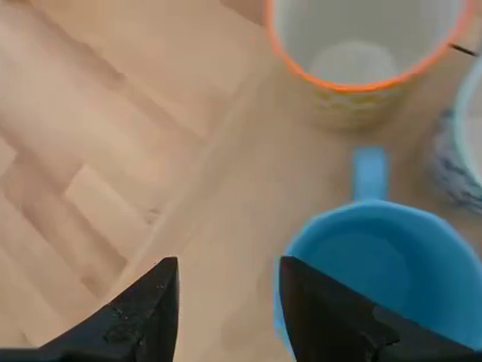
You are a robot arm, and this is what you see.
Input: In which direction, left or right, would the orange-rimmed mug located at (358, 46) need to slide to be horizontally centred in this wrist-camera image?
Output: left
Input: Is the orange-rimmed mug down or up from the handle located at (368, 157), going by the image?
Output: up
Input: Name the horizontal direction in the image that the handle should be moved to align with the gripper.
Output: left
